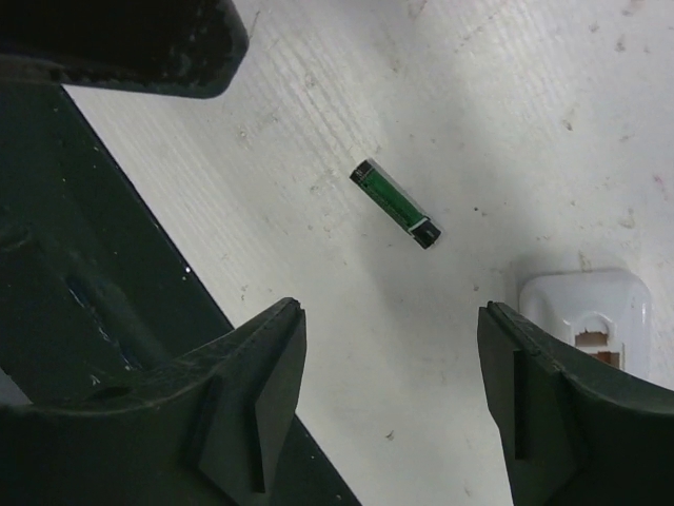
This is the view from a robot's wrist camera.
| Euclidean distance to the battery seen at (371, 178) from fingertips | 5.6 cm |
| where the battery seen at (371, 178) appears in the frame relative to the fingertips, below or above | above |
